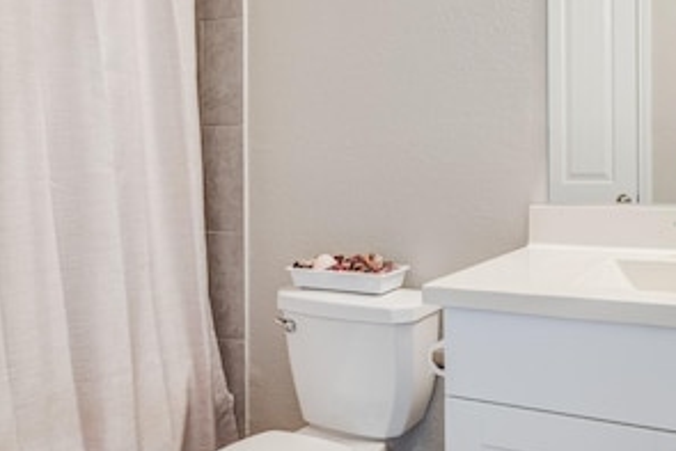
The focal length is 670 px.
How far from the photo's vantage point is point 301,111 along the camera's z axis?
6.61ft

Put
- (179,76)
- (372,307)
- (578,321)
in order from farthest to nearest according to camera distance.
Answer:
1. (179,76)
2. (372,307)
3. (578,321)

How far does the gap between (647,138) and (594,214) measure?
0.22 m

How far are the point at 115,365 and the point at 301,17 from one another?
105cm

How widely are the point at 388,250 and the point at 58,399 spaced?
32.9 inches

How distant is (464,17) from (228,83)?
81 centimetres

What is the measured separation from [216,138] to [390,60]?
0.66 metres

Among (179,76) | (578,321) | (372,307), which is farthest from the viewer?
(179,76)

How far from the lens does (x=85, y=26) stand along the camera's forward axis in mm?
1779

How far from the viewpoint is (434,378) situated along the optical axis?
5.81ft

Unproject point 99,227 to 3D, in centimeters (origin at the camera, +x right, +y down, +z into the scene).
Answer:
(-56, -1, 181)

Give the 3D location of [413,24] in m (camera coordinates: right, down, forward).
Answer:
(0.21, -0.55, 1.76)

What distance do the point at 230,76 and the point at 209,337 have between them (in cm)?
79

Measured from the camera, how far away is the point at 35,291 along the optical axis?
5.57 ft

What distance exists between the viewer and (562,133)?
5.16ft

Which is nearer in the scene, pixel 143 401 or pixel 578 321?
pixel 578 321

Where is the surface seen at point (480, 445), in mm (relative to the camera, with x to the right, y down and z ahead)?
(251, 375, 1169)

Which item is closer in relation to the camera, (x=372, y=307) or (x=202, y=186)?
(x=372, y=307)

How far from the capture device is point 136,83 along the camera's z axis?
1922mm

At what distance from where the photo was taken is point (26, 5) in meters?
1.67

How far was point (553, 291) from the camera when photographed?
107 centimetres

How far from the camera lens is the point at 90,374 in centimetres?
181
